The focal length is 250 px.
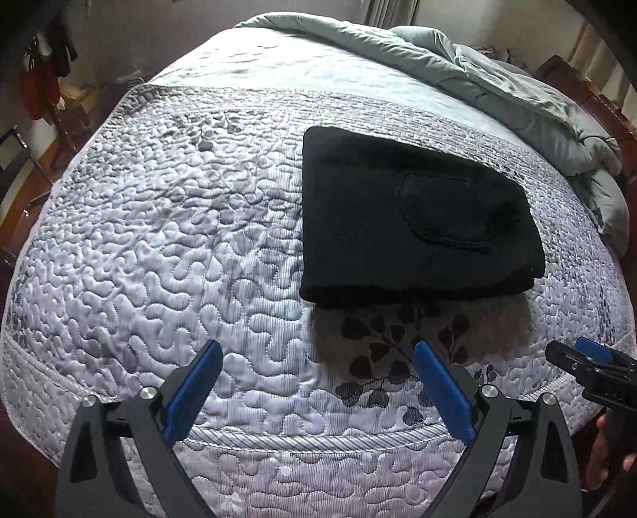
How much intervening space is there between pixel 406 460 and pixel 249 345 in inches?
7.08

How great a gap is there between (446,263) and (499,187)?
152mm

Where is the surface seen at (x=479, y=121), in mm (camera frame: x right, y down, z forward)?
(496, -458, 522)

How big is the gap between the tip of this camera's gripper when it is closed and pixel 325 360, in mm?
77

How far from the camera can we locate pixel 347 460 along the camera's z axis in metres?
0.161

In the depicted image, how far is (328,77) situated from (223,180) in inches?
19.93

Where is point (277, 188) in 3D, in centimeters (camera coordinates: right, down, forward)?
(-4.7, -9.5, 26.7)

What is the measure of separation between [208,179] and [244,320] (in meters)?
0.182

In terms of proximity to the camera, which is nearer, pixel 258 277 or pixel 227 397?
pixel 227 397

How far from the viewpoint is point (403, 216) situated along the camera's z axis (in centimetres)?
21.9

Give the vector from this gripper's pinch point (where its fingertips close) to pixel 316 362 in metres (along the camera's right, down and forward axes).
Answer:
(-0.001, 0.041, 0.063)

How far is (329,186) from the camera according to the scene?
8.72 inches

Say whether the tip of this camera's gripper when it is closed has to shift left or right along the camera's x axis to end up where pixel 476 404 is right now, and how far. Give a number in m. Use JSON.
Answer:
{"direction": "right", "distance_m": 0.056}

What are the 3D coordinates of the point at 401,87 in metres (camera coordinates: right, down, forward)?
(0.253, -0.556, 0.552)

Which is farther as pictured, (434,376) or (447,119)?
(447,119)

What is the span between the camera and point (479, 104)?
0.565 meters

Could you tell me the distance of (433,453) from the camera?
0.546ft

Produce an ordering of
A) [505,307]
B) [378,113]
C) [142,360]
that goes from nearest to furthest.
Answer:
[142,360]
[505,307]
[378,113]

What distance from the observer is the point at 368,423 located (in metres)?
0.179

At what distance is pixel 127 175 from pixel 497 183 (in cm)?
51.2

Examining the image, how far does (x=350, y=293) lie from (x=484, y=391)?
0.420 feet

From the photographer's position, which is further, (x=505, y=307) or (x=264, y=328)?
(x=505, y=307)

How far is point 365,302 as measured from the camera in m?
0.211

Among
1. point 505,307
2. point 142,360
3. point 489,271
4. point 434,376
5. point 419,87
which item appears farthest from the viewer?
point 419,87

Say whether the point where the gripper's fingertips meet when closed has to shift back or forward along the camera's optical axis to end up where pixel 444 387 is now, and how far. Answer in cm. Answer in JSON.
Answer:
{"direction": "back", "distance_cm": 4.8}

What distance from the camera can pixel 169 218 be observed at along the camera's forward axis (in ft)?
0.766

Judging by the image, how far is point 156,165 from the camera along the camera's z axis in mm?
273
